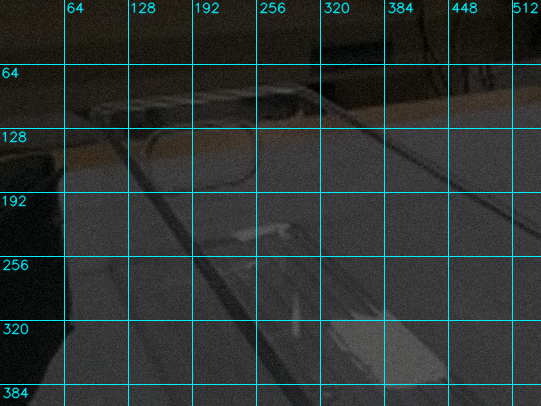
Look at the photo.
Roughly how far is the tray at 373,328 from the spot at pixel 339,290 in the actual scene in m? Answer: about 0.029 meters
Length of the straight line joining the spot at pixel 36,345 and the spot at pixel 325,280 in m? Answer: about 0.242 meters
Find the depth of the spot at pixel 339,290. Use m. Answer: about 0.318 meters
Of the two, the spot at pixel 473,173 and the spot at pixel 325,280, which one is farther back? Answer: the spot at pixel 473,173
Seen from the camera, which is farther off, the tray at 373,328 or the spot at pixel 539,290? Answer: the tray at 373,328
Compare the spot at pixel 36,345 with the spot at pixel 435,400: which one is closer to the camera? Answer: the spot at pixel 36,345
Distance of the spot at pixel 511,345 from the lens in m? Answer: about 0.234 meters
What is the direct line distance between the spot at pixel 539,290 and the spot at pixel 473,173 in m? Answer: about 0.237 meters
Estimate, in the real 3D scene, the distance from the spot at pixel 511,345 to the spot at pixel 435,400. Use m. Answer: about 0.037 meters
